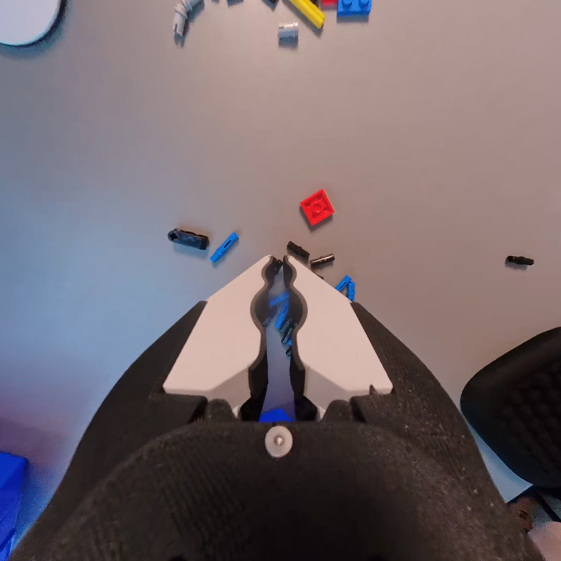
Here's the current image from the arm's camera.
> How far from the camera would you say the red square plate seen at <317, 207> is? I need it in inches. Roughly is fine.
approximately 6 inches
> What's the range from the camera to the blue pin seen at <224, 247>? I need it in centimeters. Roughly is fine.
approximately 15 centimeters
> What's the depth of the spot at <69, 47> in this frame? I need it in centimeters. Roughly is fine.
approximately 12 centimeters
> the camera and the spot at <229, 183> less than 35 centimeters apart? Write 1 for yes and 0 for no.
1
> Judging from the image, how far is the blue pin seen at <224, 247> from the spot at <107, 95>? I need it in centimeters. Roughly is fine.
approximately 10 centimeters
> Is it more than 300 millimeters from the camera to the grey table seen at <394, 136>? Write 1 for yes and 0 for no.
0
